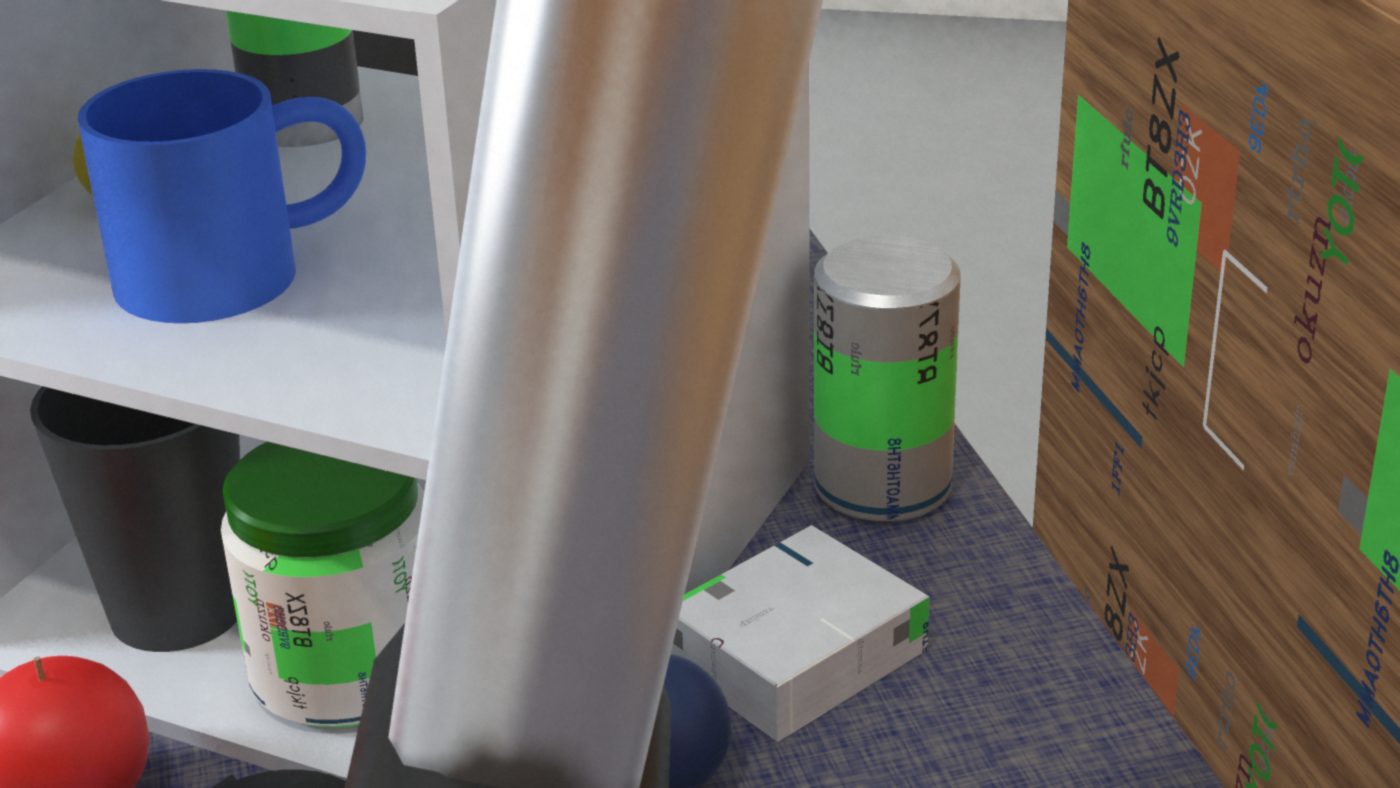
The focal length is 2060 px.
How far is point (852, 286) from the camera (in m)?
0.915
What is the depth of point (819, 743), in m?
0.839
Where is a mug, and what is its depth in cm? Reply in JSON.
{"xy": [204, 191], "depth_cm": 77.2}
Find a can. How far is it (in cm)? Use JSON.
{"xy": [885, 377], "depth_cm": 92.4}
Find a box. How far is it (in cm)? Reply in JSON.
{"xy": [800, 630], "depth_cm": 85.4}
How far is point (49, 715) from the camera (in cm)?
77.6
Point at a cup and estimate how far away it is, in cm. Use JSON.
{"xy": [144, 515], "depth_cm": 84.1}
